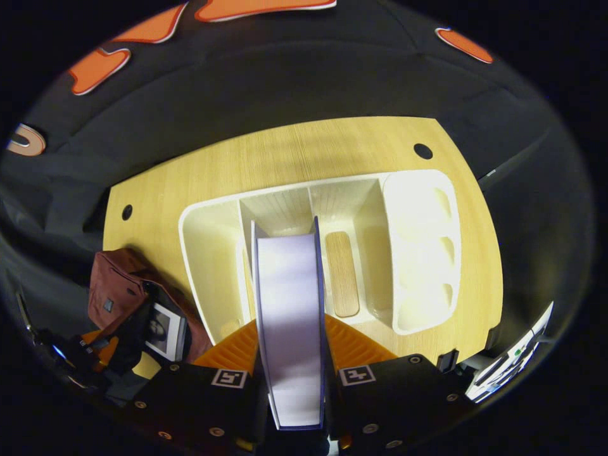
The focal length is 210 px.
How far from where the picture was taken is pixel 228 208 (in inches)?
9.12

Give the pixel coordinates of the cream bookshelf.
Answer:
[323, 247]

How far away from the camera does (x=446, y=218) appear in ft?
0.678

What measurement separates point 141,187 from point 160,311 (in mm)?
415

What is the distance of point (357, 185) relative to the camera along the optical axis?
0.725 ft

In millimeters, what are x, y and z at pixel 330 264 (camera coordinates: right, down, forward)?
(48, 74, 358)

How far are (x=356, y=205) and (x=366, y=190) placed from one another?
5.3 centimetres

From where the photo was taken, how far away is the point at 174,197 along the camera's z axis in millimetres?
436

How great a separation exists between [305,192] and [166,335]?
0.457 meters

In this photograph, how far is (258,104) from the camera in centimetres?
30.8

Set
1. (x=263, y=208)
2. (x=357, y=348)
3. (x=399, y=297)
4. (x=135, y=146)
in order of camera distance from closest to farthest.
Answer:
1. (x=357, y=348)
2. (x=399, y=297)
3. (x=263, y=208)
4. (x=135, y=146)

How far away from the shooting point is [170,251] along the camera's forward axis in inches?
15.95

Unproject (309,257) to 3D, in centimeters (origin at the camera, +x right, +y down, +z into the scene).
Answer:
(0.3, 2.0, 11.9)

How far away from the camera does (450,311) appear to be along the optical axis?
202 mm

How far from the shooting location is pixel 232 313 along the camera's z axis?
0.313 metres

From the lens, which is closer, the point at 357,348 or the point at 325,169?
the point at 357,348

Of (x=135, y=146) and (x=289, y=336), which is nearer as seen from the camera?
(x=289, y=336)

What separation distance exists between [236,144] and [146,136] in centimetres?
22.8
